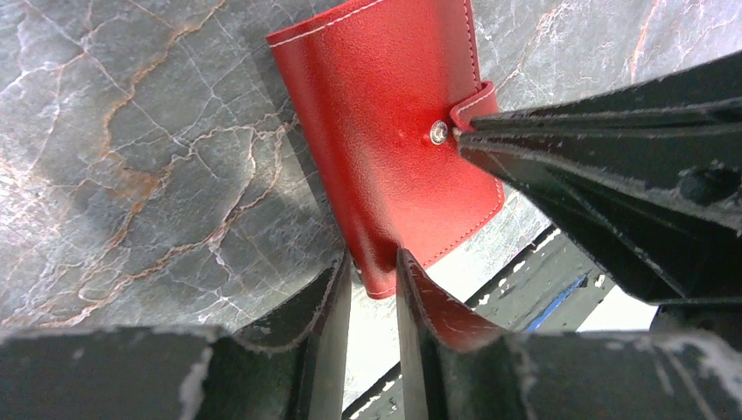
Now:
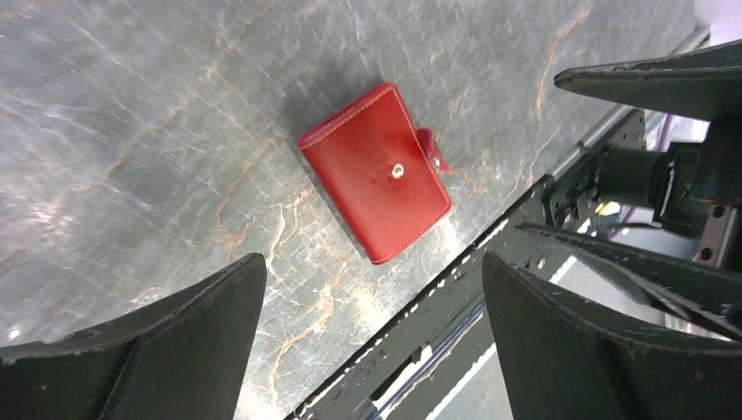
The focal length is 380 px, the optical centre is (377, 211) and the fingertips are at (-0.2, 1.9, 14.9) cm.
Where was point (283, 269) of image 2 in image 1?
[244, 257]
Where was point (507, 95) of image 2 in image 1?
[607, 31]
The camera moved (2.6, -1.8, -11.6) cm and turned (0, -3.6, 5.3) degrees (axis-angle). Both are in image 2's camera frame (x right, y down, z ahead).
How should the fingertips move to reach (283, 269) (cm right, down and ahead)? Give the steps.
Match in image 1: (244, 257)
Lens distortion: small
Without the rotation = (244, 257) rotated by (0, 3.6, -5.3) degrees = (275, 267)
Parallax in x = 275 - 283 = -8 px, too small to triangulate
Depth ≈ 24.7 cm
Right of the camera = (x - centre x) * depth / focal length = (283 - 377) * 24.7 / 380 = -6.1 cm
Down from the camera = (y - centre y) * depth / focal length = (269 - 211) * 24.7 / 380 = 3.8 cm
Offset = (right, down, depth) - fingertips = (-6.1, 3.8, 24.7) - (-0.2, 1.9, 14.9) = (-5.9, 1.9, 9.8) cm
Would the fingertips close on that exact spot? no
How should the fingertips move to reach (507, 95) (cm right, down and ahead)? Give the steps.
Match in image 1: (607, 31)
Lens distortion: small
Without the rotation = (607, 31) rotated by (0, 3.6, -5.3) degrees = (622, 1)
Parallax in x = 622 - 507 = 115 px
Pixels from centre = 622 - 377 = 245 px
Depth = (focal length * move right - pixels from centre * move ahead) / parallax = (380 * 2.6 - 245 * (-11.6)) / 115 = (988 - (-2842)) / 115 = 3830 / 115 = 33.3 cm
Right of the camera = (x - centre x) * depth / focal length = (507 - 377) * 33.3 / 380 = 11.4 cm
Down from the camera = (y - centre y) * depth / focal length = (95 - 211) * 33.3 / 380 = -10.2 cm
Offset = (right, down, depth) - fingertips = (11.4, -10.2, 33.3) - (-0.2, 1.9, 14.9) = (11.6, -12.1, 18.4) cm
Would the fingertips close on that exact spot? no
